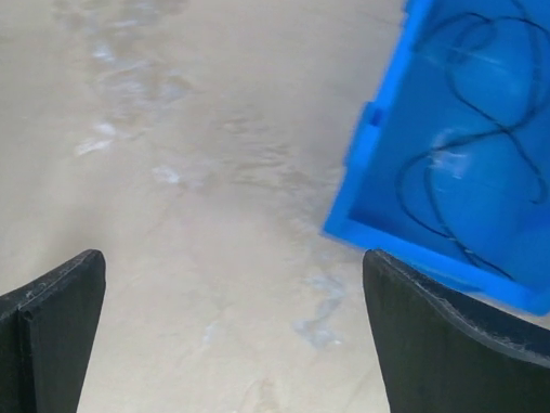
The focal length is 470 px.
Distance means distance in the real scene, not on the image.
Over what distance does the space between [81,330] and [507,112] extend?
376 mm

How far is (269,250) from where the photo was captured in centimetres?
38.0

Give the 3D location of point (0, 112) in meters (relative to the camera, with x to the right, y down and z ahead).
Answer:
(-0.250, -0.086, 0.409)

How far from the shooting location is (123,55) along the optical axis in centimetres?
41.6

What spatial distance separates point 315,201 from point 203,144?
4.18 inches

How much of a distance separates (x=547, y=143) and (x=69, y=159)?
1.282 feet

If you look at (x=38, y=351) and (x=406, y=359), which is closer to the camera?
(x=38, y=351)

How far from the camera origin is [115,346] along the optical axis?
14.53 inches

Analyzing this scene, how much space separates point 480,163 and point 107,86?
0.321 metres

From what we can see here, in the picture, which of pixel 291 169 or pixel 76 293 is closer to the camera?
pixel 76 293

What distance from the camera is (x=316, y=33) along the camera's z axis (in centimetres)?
41.4

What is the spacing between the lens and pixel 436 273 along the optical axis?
32.4cm

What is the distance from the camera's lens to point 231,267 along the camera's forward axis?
379 mm

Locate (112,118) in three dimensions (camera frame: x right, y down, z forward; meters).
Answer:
(-0.144, -0.077, 0.405)

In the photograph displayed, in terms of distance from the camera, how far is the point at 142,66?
0.413 metres

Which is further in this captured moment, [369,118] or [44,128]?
[44,128]

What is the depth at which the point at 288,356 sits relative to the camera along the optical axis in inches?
14.37

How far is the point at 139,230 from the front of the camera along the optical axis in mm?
386

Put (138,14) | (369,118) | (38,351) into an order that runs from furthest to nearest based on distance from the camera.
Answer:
1. (138,14)
2. (369,118)
3. (38,351)

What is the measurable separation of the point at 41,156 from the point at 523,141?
40.2cm

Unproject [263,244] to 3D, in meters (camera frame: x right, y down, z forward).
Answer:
(-0.010, 0.031, 0.381)

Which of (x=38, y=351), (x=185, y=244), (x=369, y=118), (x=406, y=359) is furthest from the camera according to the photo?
(x=185, y=244)

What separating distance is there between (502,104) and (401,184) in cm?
10.6
